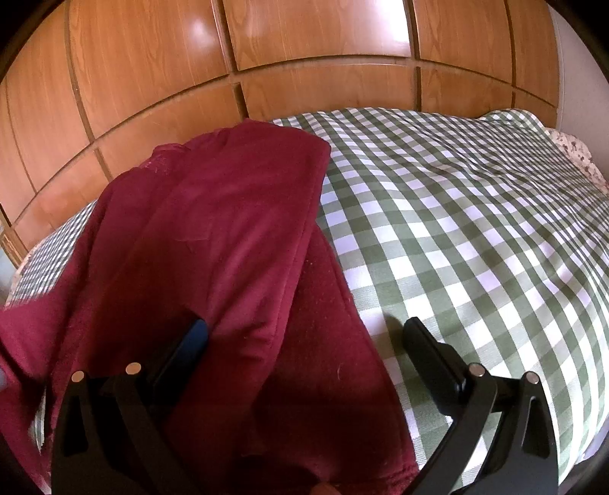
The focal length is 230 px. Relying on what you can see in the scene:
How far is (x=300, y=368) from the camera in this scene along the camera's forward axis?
0.093 metres

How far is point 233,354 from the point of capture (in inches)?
3.70

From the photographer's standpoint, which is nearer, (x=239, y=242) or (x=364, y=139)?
(x=239, y=242)

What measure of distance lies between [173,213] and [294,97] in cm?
37.5

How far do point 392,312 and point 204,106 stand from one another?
19.14 inches

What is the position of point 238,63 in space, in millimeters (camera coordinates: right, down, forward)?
(-119, -366, 318)

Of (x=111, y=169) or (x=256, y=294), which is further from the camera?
(x=111, y=169)

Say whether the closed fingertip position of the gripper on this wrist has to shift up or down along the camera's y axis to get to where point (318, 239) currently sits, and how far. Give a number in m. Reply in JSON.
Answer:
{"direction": "up", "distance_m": 0.046}

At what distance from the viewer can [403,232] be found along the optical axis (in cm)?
15.0

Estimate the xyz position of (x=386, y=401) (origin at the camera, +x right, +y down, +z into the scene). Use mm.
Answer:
(35, 59, 76)

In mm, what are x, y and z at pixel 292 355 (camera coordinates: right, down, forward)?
(-3, 45, 97)

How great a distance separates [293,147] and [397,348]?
0.627ft

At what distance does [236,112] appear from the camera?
39.3 cm

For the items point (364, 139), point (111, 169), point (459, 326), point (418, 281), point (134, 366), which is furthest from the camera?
point (111, 169)

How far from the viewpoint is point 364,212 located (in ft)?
0.545

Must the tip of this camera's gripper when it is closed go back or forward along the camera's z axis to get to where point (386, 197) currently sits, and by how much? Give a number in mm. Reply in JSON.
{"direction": "forward", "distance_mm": 48}

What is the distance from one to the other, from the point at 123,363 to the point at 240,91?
0.471 m

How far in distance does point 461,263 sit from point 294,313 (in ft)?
0.370

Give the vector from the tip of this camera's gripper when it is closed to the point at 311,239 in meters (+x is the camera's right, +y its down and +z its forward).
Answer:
(0.005, -0.046, 0.012)

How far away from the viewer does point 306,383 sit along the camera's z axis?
0.288 feet

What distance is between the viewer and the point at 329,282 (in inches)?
4.75

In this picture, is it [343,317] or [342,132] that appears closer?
[343,317]

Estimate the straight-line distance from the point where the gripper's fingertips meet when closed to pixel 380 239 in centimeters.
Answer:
7.1

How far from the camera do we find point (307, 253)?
0.440 feet

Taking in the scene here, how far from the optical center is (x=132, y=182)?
20.5 cm

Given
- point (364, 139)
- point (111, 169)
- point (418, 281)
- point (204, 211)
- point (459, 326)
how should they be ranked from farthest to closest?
1. point (111, 169)
2. point (364, 139)
3. point (204, 211)
4. point (418, 281)
5. point (459, 326)

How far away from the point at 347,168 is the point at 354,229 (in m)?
0.091
